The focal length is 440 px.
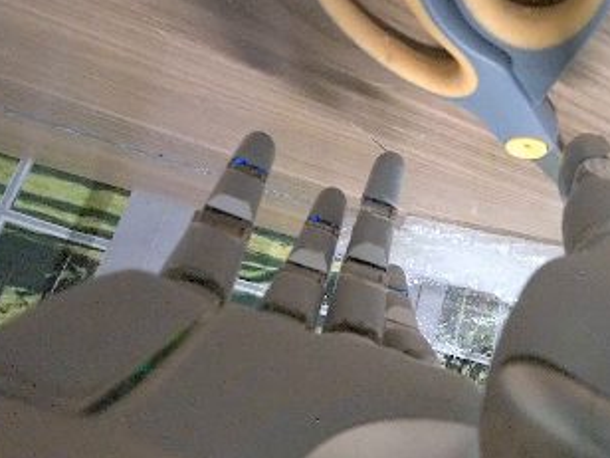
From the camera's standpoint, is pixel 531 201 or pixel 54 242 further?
pixel 54 242

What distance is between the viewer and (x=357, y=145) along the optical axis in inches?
10.12

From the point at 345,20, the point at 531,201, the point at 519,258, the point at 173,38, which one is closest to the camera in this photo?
the point at 345,20

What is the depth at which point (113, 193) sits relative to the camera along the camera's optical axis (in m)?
0.679

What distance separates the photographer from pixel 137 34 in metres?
0.218

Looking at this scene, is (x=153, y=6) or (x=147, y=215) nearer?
(x=153, y=6)

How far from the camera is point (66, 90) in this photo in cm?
32.5

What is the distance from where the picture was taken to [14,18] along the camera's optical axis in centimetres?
24.5

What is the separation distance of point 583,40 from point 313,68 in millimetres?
113

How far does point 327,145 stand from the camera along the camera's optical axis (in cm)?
27.2

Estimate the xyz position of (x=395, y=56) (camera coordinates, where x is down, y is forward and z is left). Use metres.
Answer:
(-0.053, 0.144, -0.030)

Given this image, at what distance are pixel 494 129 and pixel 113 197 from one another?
2.002 feet

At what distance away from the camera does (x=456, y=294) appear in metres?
0.705

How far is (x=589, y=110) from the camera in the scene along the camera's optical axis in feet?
0.480

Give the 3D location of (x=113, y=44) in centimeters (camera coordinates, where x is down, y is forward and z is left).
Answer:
(-7.9, 23.6, 8.3)

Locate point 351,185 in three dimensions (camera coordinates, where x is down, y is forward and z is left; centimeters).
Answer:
(-3.1, 34.0, -3.8)

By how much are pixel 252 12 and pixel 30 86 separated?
0.745 feet

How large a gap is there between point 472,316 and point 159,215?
1.629 ft

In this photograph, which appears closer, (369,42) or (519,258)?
(369,42)

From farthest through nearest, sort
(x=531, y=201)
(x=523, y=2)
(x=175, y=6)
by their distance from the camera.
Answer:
(x=531, y=201), (x=175, y=6), (x=523, y=2)

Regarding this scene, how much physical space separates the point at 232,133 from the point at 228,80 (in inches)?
3.15

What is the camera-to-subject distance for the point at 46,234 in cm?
66.9

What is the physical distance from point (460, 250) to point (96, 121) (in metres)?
0.292
